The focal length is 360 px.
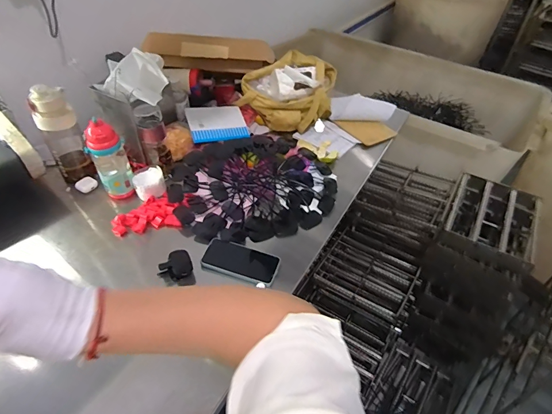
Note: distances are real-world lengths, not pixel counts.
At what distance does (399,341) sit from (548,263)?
59.1 cm

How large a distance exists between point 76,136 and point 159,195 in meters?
0.344

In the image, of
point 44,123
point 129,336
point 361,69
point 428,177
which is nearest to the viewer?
point 129,336

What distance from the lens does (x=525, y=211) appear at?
115.8 cm

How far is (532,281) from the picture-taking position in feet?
4.286

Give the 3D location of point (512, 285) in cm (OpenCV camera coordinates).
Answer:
(69.2, 23.0, 105.7)

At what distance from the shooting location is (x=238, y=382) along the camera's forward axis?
0.328 metres

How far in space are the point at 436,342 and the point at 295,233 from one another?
0.860 meters

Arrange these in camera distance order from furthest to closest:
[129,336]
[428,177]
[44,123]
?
1. [428,177]
2. [44,123]
3. [129,336]

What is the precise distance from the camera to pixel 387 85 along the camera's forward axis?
1969 mm

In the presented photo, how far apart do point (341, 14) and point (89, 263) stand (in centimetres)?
197.7

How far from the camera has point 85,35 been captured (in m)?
1.040

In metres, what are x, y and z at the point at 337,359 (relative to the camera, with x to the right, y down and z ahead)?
(0.056, 0.138, 0.328)

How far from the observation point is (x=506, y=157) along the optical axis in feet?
3.991

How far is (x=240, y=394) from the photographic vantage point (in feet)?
1.047

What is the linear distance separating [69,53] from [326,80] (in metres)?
0.733

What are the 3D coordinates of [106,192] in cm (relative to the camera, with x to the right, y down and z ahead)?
(-44.0, -3.7, 93.9)

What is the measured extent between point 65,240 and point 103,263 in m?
0.102

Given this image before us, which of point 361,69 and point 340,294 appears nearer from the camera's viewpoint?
point 340,294

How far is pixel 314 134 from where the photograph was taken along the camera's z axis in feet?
3.664

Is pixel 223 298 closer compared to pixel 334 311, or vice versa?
pixel 223 298

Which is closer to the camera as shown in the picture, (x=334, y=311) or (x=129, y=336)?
(x=129, y=336)

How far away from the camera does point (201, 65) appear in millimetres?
1108
